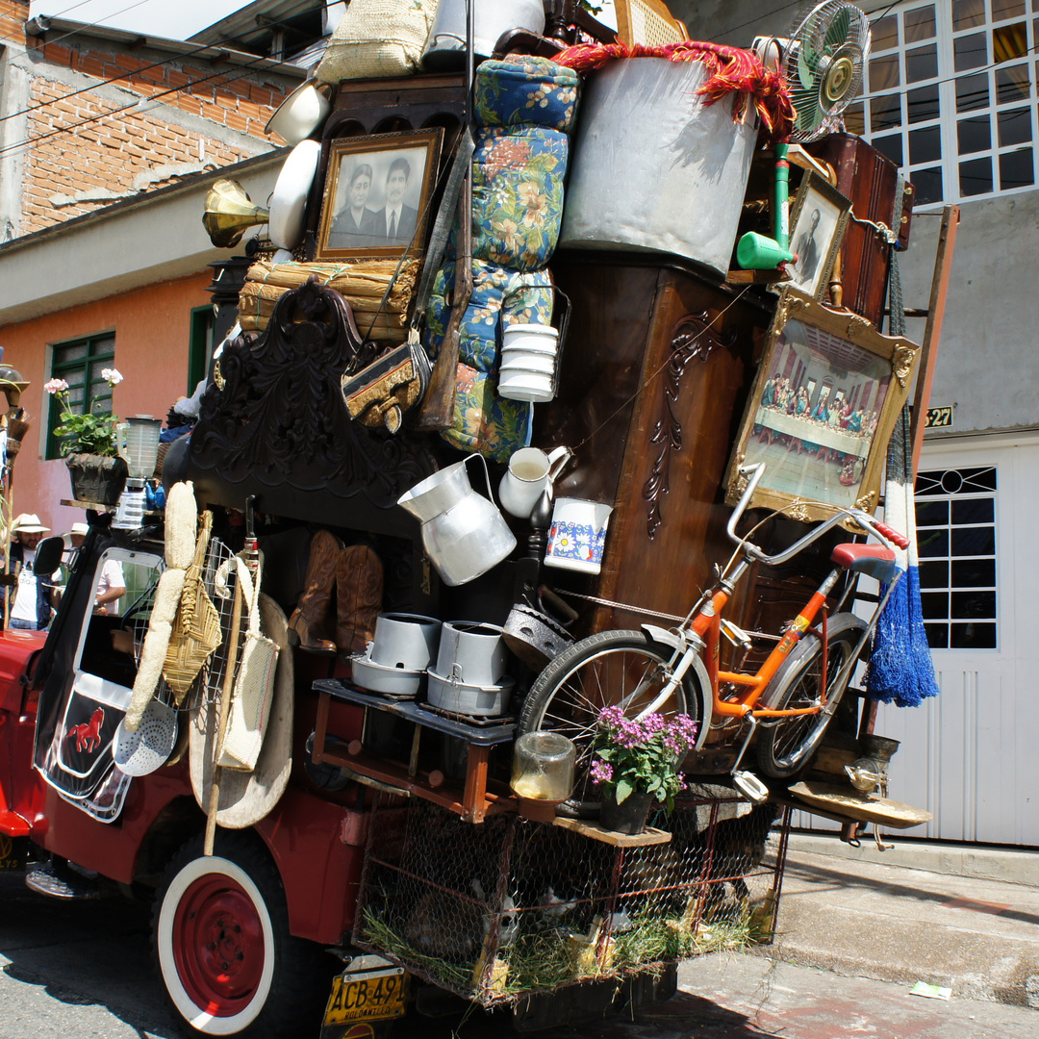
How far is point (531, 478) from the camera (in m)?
3.96
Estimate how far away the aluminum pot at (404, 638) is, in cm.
401.2
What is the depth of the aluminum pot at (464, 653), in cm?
384.0
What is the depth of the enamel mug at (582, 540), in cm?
392.6
